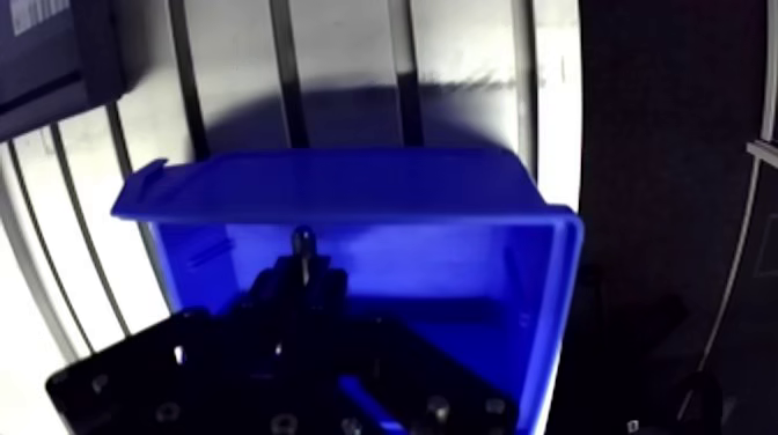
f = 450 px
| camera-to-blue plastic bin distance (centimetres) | 21 |
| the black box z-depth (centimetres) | 17 |
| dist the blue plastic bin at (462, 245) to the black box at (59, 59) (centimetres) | 23 |
